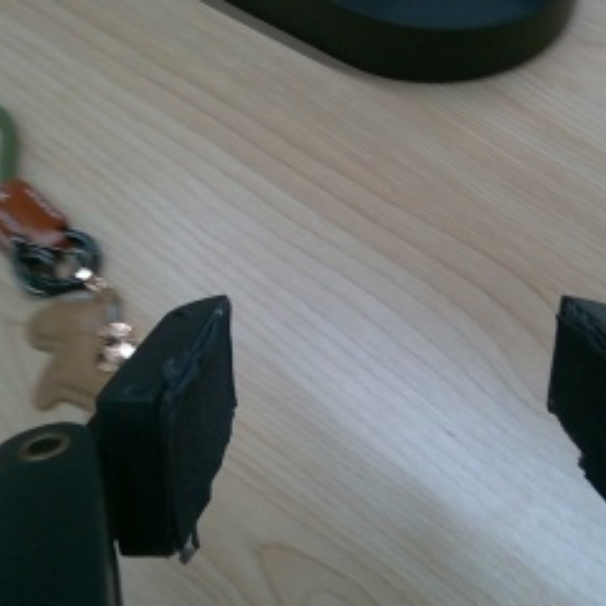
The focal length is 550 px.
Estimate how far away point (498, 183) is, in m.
0.230
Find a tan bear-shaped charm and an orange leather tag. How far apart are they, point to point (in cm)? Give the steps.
Tan bear-shaped charm: pixel (77, 329), depth ≈ 20.4 cm
Orange leather tag: pixel (16, 215), depth ≈ 21.5 cm
Gap across the image ≈ 5.3 cm
Depth gap = 21.5 − 20.4 = 1.1 cm
Total distance = √(gap across the image² + depth gap²) = √(5.3² + 1.1²) = 5.4 cm
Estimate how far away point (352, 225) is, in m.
0.222
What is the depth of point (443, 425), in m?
0.185
